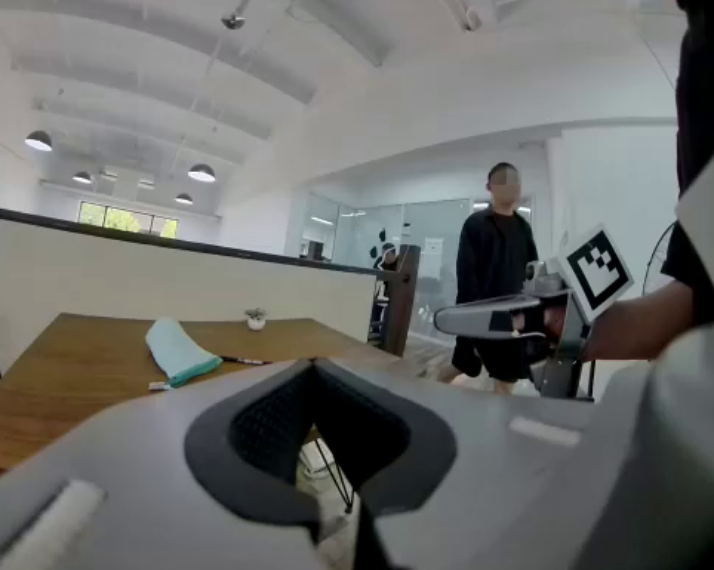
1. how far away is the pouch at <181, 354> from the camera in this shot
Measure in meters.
0.394 m.
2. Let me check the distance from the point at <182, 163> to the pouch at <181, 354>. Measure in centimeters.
589.5 cm.
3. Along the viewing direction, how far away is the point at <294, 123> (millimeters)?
3288 mm.
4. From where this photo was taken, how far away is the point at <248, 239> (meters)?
4.360 m.
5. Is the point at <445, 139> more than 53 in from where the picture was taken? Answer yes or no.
Yes.
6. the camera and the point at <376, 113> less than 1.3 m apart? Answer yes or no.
No.
